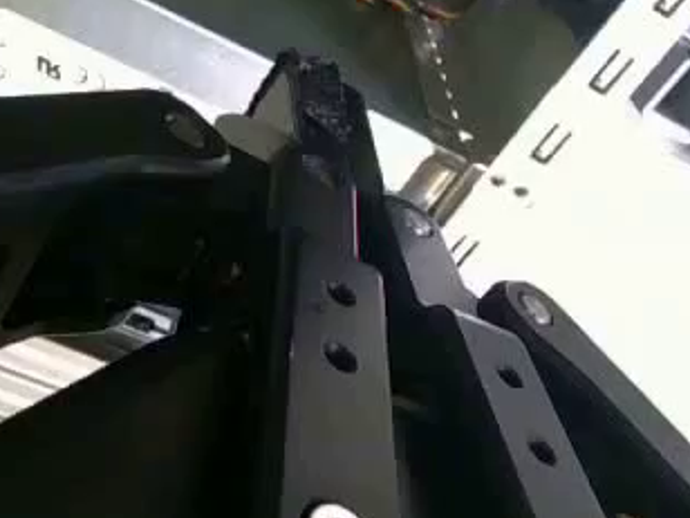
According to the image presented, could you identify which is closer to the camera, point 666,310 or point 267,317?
point 267,317

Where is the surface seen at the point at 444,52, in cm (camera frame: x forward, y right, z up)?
(28.1, 3.2, 6.6)

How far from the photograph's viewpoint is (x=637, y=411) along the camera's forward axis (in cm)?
10.7

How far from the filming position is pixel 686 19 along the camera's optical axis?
0.197 meters

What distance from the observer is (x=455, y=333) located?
9.9 centimetres

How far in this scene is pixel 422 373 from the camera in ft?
0.329

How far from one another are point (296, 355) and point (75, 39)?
6.06 inches

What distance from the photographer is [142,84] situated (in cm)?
21.6

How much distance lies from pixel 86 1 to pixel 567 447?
160 millimetres

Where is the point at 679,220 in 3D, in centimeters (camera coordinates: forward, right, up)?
(44.9, 16.4, 2.0)

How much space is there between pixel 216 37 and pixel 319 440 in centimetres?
15.5

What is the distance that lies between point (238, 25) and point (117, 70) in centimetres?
3.3

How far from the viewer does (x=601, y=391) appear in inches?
4.20

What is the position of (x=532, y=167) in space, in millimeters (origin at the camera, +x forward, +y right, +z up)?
(219, 45, 23)

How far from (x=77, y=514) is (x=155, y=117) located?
5.5cm

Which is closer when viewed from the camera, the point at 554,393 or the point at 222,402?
the point at 222,402

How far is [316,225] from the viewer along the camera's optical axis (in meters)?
0.107

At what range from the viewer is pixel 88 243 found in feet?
0.323

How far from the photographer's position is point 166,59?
21.3cm

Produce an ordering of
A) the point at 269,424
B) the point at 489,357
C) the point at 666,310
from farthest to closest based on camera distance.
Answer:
the point at 666,310
the point at 489,357
the point at 269,424

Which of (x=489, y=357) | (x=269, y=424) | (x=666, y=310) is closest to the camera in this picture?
(x=269, y=424)

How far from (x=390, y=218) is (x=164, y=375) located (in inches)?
1.90
